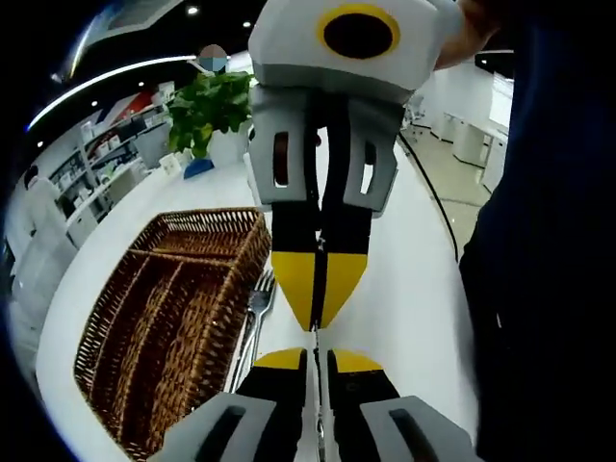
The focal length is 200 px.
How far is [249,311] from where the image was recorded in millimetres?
208

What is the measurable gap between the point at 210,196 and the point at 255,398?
1.521 feet

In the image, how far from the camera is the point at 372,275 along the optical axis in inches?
9.25

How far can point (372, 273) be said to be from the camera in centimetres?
23.6

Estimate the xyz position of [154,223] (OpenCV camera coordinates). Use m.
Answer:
(-0.311, -0.048, 0.288)

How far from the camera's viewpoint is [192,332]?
0.19 metres

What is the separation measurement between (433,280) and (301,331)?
6.56 inches

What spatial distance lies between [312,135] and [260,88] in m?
0.04

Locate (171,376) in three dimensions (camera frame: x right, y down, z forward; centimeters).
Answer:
(-16.2, 14.0, 14.5)

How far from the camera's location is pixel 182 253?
27.2 cm

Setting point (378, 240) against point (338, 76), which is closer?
point (338, 76)

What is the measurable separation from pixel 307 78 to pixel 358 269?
0.10 meters

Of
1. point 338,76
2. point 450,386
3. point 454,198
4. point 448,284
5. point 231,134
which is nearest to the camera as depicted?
point 338,76

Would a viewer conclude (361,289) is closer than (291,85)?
No

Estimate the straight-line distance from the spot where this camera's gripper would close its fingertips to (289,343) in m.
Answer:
0.08

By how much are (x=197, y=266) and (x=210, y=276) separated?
0.02 meters

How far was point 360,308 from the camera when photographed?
0.678 feet

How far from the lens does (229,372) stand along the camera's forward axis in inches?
6.34

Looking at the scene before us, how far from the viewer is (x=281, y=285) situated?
0.10 metres

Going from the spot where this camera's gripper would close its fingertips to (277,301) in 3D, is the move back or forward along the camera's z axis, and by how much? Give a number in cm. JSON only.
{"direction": "forward", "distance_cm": 9.5}

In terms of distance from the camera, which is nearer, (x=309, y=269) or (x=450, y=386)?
(x=309, y=269)

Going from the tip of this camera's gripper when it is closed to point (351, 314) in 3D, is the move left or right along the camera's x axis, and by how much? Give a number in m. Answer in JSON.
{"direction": "right", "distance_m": 0.036}

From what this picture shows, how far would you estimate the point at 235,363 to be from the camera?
0.17 m

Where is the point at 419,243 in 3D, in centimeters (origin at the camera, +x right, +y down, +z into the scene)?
(14.2, -0.7, 26.4)

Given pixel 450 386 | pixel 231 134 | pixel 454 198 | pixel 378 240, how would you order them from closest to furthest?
pixel 450 386
pixel 378 240
pixel 231 134
pixel 454 198

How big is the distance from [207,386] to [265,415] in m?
0.14

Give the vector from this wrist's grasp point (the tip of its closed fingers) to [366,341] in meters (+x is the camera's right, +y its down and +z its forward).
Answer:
(0.048, 0.039, 0.056)
